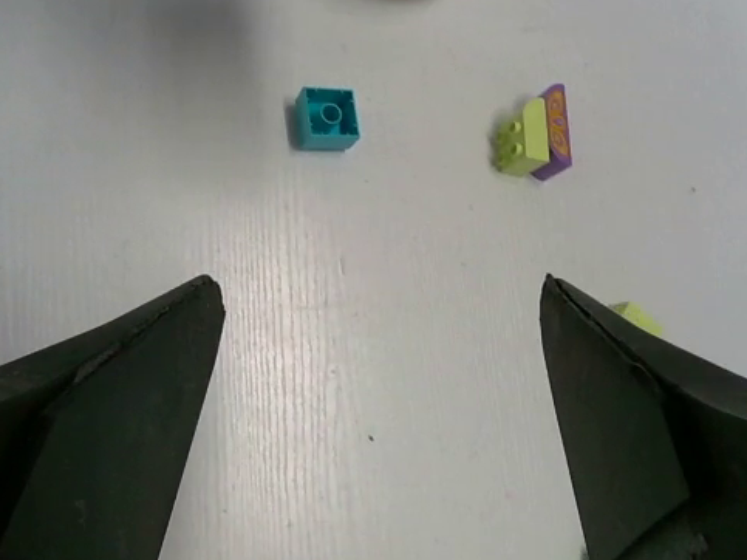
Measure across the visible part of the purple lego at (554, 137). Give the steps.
True size ≈ 6.6 cm
Edges: (551, 176), (560, 84)
Size in the image = √((560 − 551)² + (176 − 84)²) = 92 px
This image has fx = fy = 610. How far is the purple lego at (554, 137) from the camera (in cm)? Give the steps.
Depth = focal length × true size / size in the image = 610 × 6.6 / 92 = 43.8 cm
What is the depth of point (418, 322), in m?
0.370
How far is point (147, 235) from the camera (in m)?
0.317
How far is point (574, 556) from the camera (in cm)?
37.1
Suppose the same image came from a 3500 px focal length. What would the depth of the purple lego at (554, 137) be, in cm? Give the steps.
Depth = focal length × true size / size in the image = 3500 × 6.6 / 92 = 251.1 cm
